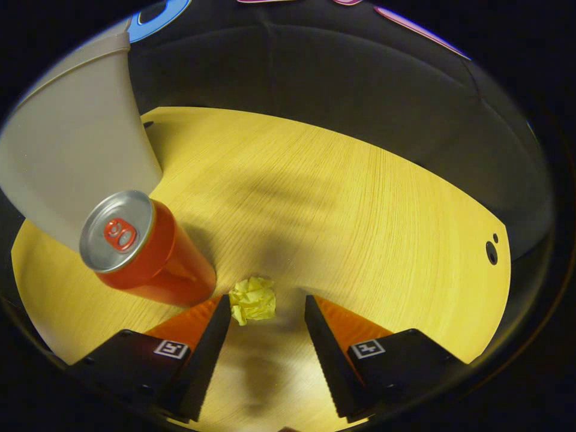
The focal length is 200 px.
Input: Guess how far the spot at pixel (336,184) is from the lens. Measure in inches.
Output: The depth is 9.6 in.
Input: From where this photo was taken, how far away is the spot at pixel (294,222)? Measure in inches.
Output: Its depth is about 8.1 in.
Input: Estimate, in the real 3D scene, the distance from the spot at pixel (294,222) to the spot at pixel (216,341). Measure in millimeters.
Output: 151 mm or so.
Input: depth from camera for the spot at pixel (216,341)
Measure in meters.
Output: It's 0.085 m away.
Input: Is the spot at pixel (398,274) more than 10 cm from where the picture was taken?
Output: yep
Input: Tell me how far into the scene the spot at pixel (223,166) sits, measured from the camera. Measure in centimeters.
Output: Maybe 25.0 cm.
